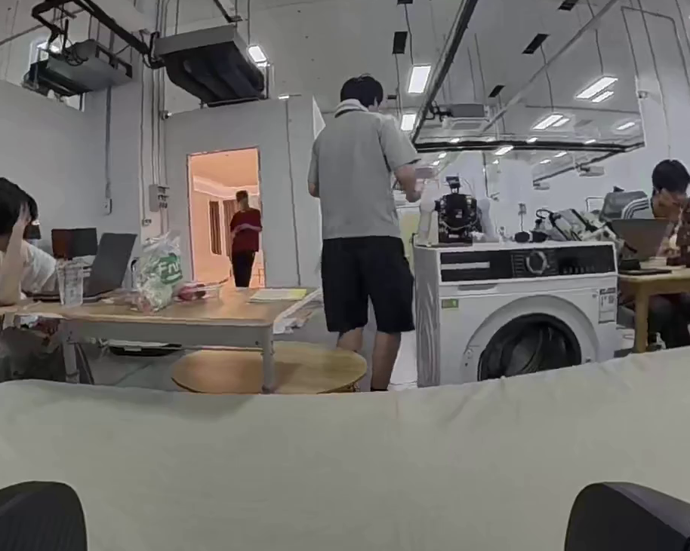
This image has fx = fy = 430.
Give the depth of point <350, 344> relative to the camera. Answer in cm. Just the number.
201
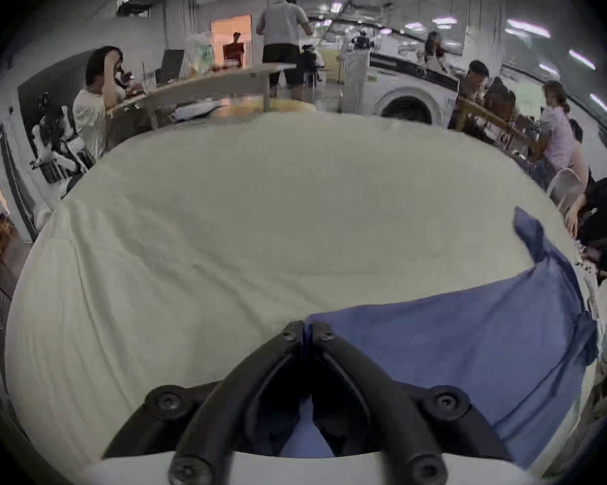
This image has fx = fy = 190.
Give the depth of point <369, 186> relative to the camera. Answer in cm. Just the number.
29
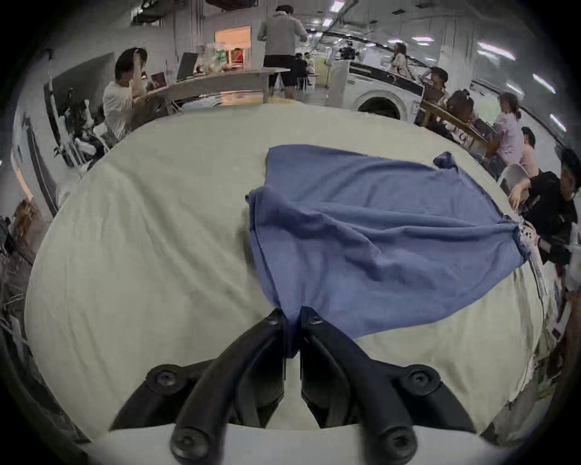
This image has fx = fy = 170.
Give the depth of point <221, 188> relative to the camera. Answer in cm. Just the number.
23
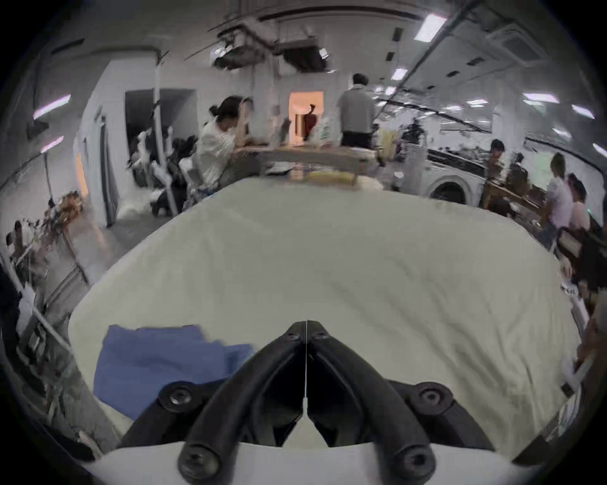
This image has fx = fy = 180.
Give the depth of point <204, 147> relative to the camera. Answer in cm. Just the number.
110
